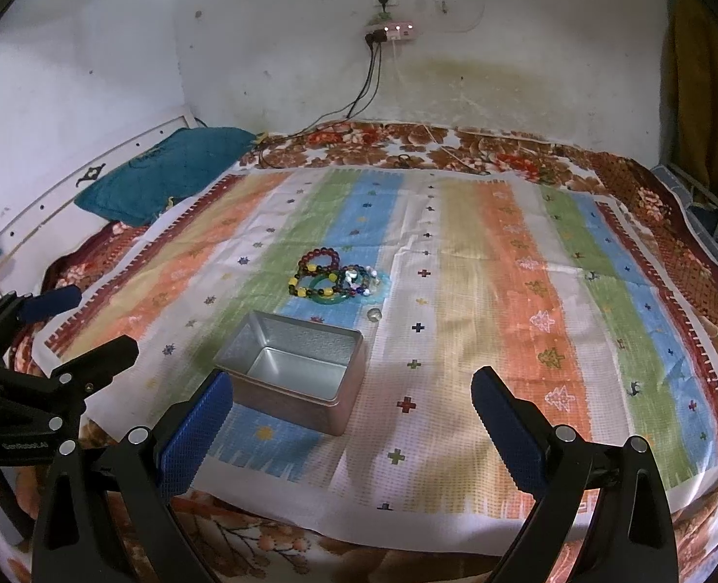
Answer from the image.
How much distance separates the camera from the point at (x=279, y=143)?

1031 mm

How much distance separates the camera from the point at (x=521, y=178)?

738 mm

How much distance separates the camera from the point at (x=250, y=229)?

621 mm

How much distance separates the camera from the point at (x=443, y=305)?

414 mm

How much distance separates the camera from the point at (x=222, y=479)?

228 mm

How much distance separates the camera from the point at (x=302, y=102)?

999 mm

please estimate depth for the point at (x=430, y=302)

420 mm

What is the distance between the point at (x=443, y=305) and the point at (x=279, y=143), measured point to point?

957 mm

